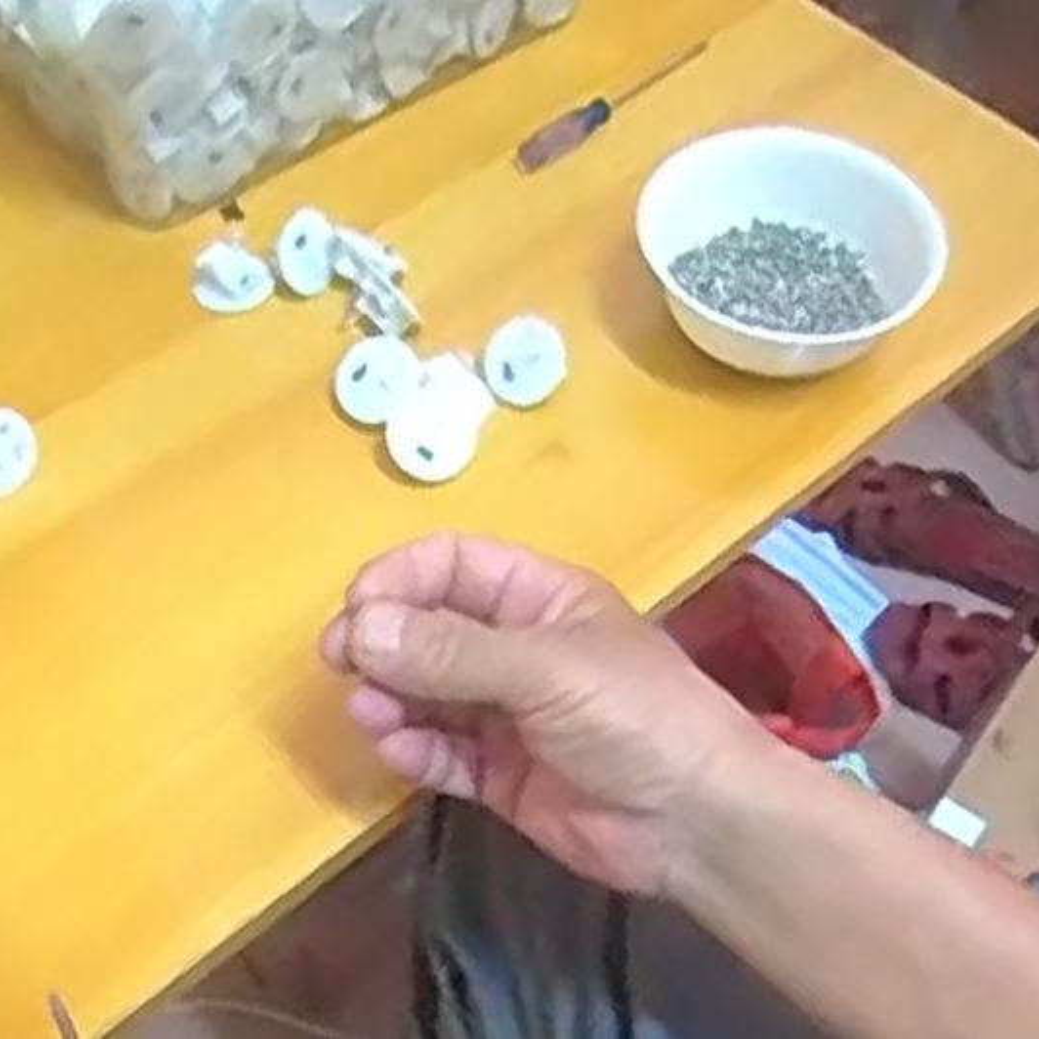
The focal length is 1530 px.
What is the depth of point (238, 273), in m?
0.617
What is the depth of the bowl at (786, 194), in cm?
60.7
